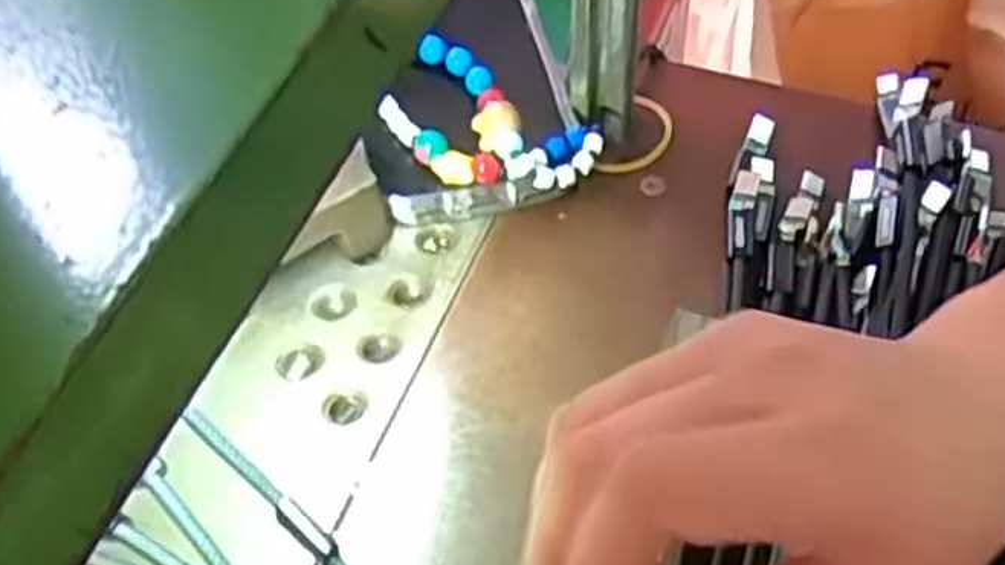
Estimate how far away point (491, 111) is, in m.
0.36
